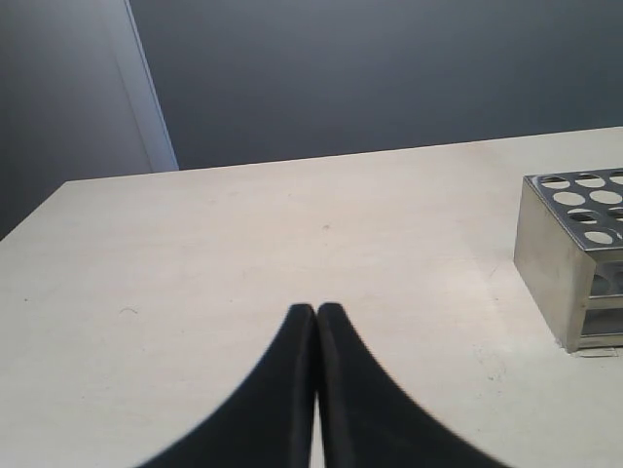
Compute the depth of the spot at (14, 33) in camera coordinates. About 0.929 meters from the camera.
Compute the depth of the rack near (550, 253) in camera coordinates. About 0.361 meters from the camera.
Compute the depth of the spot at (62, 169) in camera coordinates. About 1.062 meters from the camera.
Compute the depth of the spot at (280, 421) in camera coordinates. About 0.070 meters from the camera.
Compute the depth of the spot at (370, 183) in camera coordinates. About 0.615 meters from the camera.
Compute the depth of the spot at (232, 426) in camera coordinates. About 0.068 meters from the camera.
